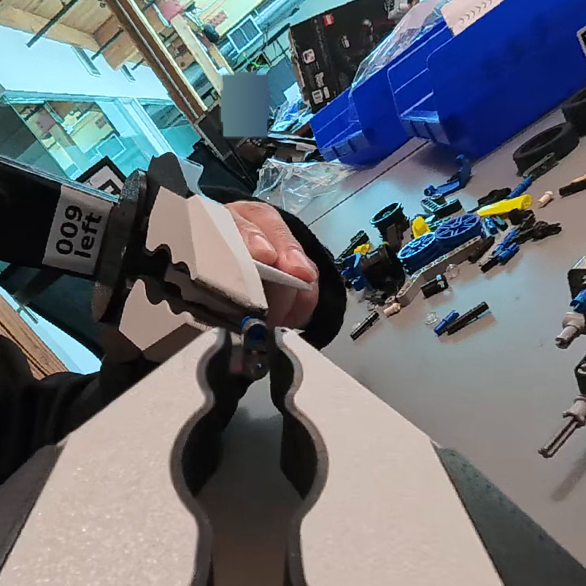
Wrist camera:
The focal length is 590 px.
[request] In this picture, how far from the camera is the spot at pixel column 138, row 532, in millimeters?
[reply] About 73 mm
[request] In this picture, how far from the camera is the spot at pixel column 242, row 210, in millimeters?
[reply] About 277 mm
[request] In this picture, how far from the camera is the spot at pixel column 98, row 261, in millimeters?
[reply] About 296 mm
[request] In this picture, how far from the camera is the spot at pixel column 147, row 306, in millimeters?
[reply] About 231 mm
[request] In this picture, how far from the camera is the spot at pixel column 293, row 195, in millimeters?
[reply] About 979 mm
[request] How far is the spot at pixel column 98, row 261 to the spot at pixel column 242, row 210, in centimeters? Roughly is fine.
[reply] About 8 cm
